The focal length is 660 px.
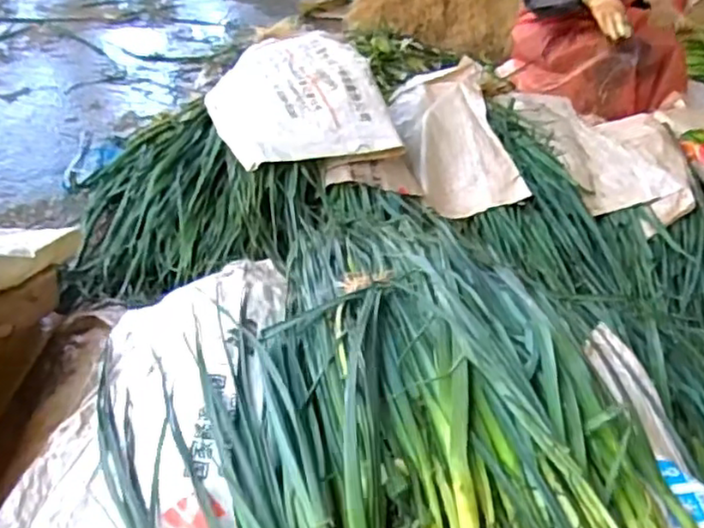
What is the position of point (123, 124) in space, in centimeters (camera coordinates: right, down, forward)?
(-64.2, -39.1, 185.3)

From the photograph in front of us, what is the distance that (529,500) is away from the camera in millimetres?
552

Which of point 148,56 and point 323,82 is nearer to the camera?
point 323,82

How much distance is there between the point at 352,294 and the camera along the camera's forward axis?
0.815 metres

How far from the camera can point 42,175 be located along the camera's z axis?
154.3 cm

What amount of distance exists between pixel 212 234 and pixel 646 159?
1.001m

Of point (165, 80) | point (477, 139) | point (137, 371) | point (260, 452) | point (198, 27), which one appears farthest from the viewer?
point (198, 27)

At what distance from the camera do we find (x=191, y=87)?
2120 mm

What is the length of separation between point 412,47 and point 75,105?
105.1 cm

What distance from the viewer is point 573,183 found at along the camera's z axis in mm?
1405

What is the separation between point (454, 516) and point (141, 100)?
5.787 feet

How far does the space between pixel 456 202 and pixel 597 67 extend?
0.810m

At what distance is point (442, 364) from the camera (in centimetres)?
68.3

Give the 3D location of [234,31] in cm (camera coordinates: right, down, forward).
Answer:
(-46.8, -92.7, 263.0)

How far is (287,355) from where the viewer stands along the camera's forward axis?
0.757 metres

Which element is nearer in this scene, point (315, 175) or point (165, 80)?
point (315, 175)

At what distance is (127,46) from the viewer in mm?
2418

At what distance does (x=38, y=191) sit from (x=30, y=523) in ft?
3.626

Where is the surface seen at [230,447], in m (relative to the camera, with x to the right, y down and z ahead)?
(-0.115, 0.174, 0.623)

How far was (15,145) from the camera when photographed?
1.671 meters

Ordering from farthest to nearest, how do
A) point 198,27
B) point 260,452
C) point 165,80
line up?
point 198,27 > point 165,80 > point 260,452

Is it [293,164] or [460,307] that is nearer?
[460,307]

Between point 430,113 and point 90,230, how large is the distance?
0.764m
